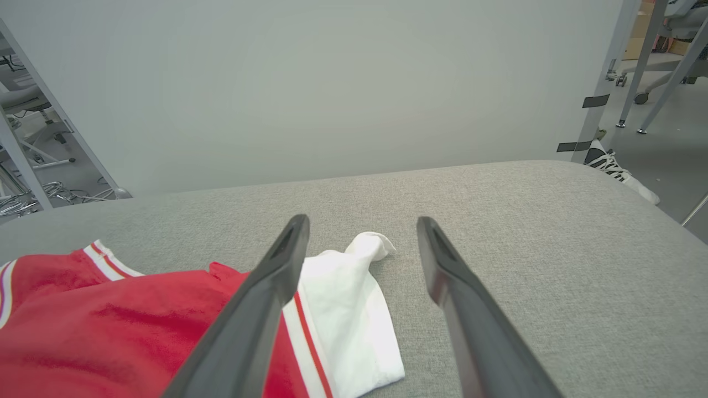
[INFO] camera-to-spot at column 223, row 106 distance: 57.6 cm.
[INFO] 3D distance between the spot at column 239, row 192 and the spot at column 566, row 245: 41.6 cm.
[INFO] est. distance the spot at column 183, row 44 to the spot at column 552, row 162: 67.9 cm.
[INFO] range offset the spot at column 239, row 192 behind the spot at column 295, row 267: 33.1 cm.
